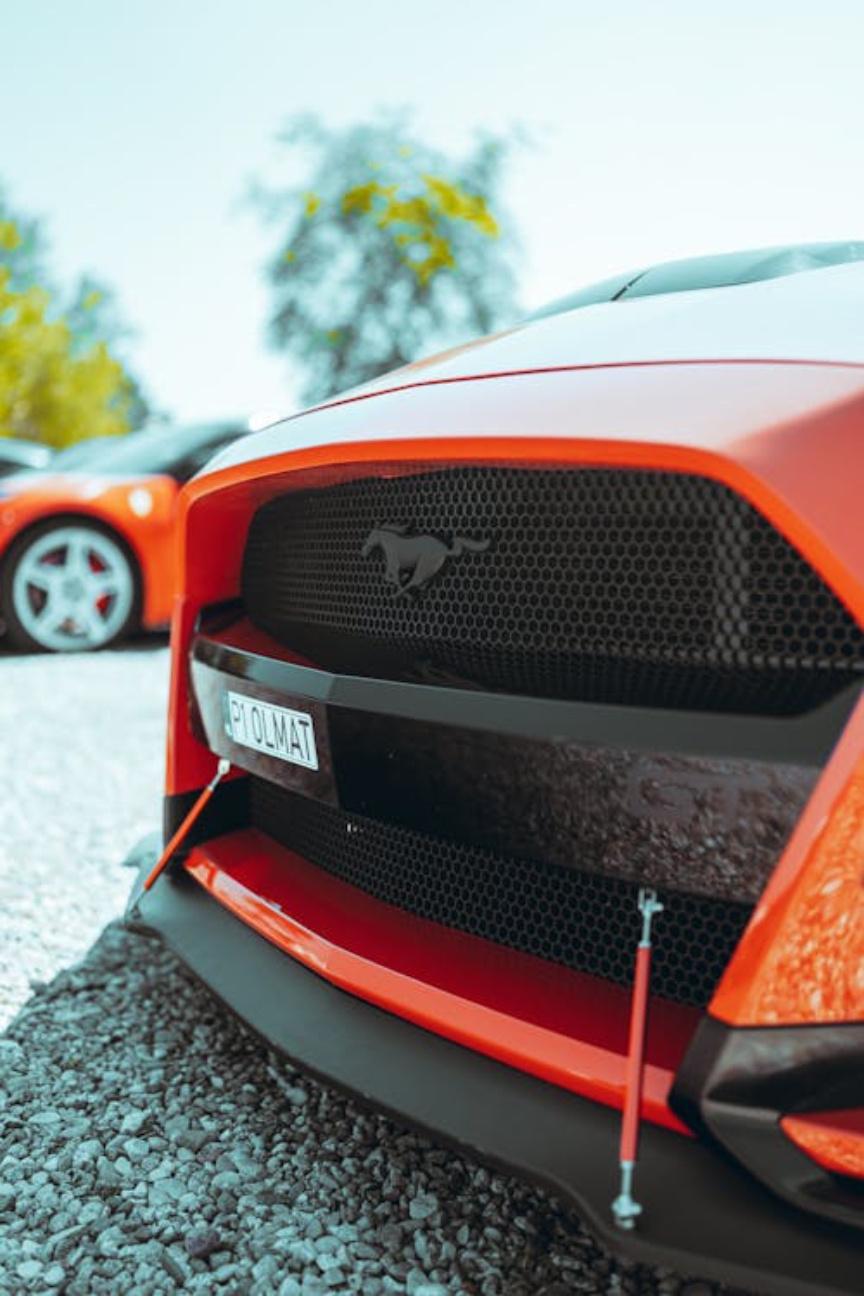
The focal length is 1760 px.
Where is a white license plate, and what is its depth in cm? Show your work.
Location: (270, 730)
Edge pixels: (225, 707), (317, 752)
Apparent span = sqrt((317 - 225)**2 + (752 - 707)**2) = 102 px
Real span ~ 24.2 cm
Depth = focal length * real span / apparent span = 1760 * 24.2 / 102 = 417.6 cm
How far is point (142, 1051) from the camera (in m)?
4.619
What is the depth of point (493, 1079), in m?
3.578
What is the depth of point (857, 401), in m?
3.298
